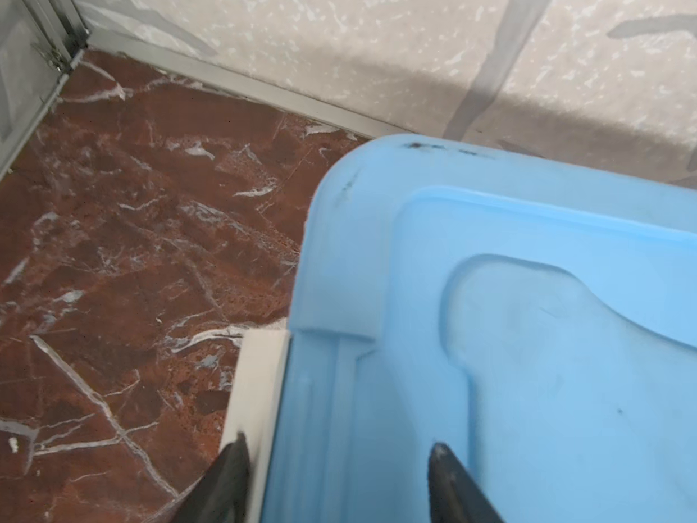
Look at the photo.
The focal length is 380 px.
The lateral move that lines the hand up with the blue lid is 11.2 centimetres to the right.
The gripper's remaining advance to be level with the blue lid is 5.3 centimetres.
